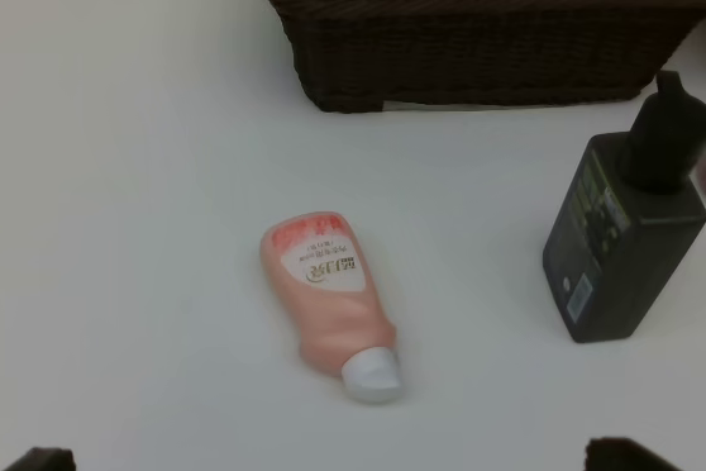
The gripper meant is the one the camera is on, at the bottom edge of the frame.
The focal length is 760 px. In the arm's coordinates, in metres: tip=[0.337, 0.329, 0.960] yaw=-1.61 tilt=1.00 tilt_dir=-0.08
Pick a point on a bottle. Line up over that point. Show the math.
Bottle: at (314, 260)
Spot straight below the gripper: below the image
Gap right in the image ~ 0.014 m
Gap up in the image ~ 0.200 m
Image right, in the arm's axes = (cos(yaw), sin(yaw)) = (cos(-1.61), sin(-1.61)) = (-0.039, -0.999)
Image up, in the arm's axes = (-sin(yaw), cos(yaw)) = (0.999, -0.039)
Move = gap right * image right + gap up * image up = 0.014 * (-0.039, -0.999) + 0.200 * (0.999, -0.039) = (0.199, -0.022) m
Target = tip + move = (0.337, 0.329) + (0.199, -0.022) = (0.536, 0.307) m
Distance to move = sqrt(0.199**2 + (-0.022)**2) = 0.200 m
Lined up before the move (within 0.02 m)? 0.200 >= 0.02, so no
